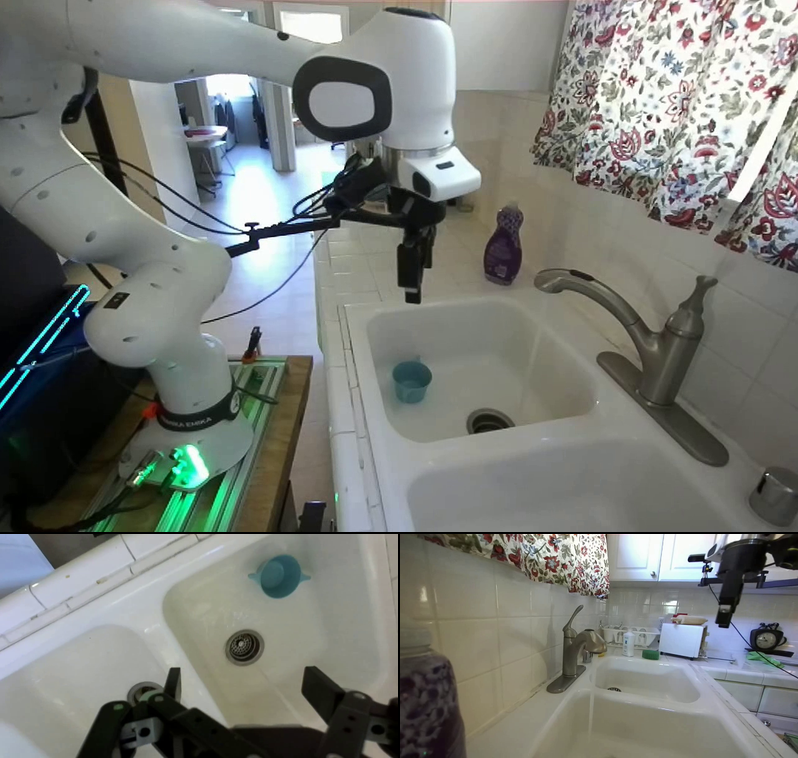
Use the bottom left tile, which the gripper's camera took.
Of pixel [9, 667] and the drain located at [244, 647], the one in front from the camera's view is pixel [9, 667].
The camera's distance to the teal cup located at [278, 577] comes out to 54.1 cm.
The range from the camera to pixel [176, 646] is 41.4 cm.
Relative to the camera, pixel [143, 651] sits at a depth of 60.3 cm.
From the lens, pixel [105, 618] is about 36.2 cm away.
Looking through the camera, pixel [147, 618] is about 38.0 cm away.
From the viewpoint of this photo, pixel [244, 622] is 59.8 cm away.
